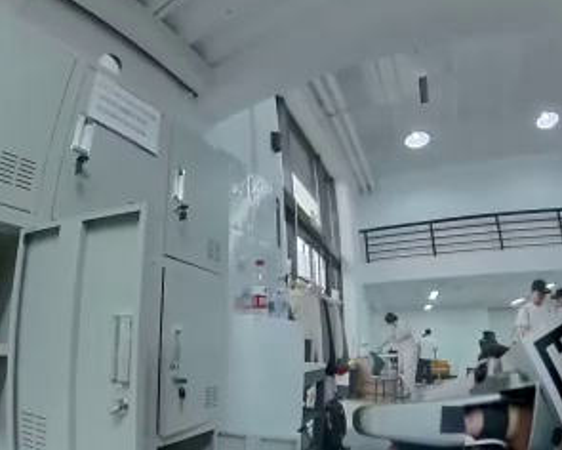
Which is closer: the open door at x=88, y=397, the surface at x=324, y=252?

the open door at x=88, y=397

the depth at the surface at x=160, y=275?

approx. 64.7 centimetres

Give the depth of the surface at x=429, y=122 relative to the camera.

approx. 551.0 centimetres

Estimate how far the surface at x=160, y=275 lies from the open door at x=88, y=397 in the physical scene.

approx. 38.8 centimetres

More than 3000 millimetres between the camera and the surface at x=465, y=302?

yes

